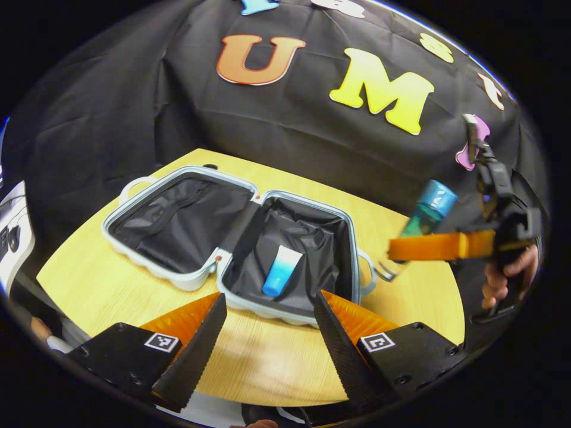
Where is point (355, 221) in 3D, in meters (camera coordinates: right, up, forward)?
(0.219, -0.025, 0.561)

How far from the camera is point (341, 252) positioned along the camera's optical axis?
0.376 m

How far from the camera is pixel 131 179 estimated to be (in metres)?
0.616

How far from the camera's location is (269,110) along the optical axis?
0.566m

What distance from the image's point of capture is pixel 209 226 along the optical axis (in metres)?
0.310

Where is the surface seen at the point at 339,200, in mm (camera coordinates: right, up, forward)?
(189, 53, 640)

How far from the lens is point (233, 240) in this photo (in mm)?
271

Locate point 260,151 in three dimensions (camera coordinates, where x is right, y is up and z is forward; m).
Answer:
(-0.089, 0.262, 0.666)

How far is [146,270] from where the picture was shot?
0.781 ft

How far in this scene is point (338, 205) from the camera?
0.607 m

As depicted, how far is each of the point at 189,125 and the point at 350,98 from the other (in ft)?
2.017

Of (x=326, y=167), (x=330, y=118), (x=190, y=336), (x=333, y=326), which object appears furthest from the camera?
(x=326, y=167)

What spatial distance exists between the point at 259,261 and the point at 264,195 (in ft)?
0.524

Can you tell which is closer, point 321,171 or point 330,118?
point 330,118

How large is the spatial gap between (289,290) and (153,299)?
0.720 ft

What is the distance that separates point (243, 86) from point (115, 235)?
0.641 m

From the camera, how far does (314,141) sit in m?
0.609

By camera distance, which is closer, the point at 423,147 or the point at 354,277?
the point at 354,277

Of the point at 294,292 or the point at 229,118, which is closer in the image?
the point at 294,292

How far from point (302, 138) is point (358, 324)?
0.640 m

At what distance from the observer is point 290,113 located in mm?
562

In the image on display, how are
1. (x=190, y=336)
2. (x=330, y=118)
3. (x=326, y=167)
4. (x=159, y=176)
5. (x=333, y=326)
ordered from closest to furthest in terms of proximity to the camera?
(x=190, y=336) → (x=333, y=326) → (x=159, y=176) → (x=330, y=118) → (x=326, y=167)

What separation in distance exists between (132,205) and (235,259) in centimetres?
23.1
